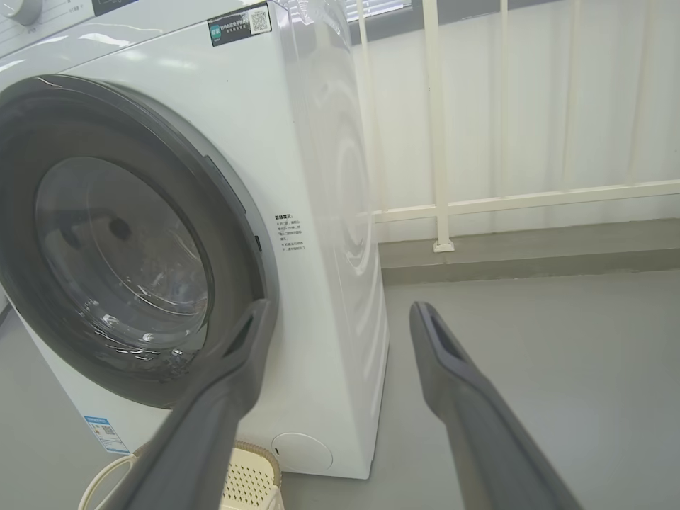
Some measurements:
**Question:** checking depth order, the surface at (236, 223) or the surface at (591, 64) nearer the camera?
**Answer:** surface at (236, 223)

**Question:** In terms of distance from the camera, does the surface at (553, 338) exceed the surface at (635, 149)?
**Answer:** no

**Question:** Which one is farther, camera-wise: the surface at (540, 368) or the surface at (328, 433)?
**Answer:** surface at (540, 368)

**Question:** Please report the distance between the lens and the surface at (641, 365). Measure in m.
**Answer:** 0.676

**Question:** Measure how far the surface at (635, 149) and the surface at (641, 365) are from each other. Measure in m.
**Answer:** 0.665

